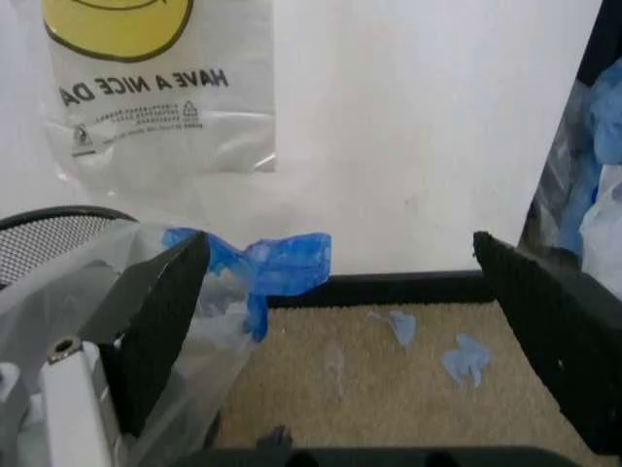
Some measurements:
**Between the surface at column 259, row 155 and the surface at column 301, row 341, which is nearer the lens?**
The surface at column 259, row 155 is closest.

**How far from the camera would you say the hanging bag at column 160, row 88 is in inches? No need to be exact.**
Roughly 15 inches.

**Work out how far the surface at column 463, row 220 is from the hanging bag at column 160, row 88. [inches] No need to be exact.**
Close to 17 inches.

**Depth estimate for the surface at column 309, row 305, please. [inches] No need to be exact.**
21 inches, roughly.

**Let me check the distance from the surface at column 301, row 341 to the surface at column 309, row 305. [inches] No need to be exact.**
Close to 2 inches.

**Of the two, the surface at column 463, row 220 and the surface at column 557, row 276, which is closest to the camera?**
It looks like the surface at column 557, row 276 is nearer.

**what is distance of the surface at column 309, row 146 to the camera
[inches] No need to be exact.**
17 inches from the camera.

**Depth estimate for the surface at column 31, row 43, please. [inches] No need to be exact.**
I'd say 14 inches.

